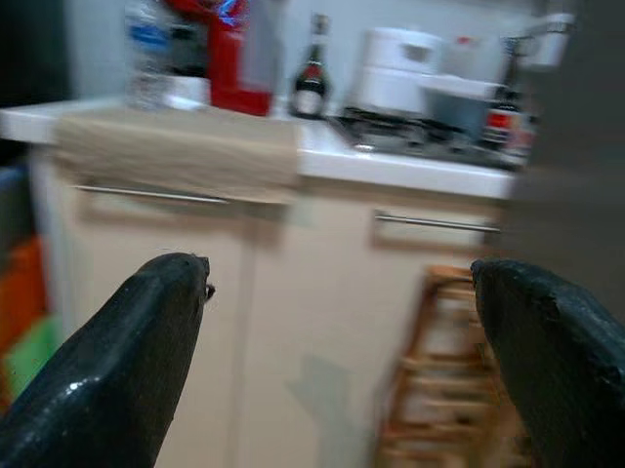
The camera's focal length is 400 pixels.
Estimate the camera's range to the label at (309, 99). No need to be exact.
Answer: 37in.
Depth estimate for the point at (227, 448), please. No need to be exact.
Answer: 30in.
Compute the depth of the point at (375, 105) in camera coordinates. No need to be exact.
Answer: 34in.
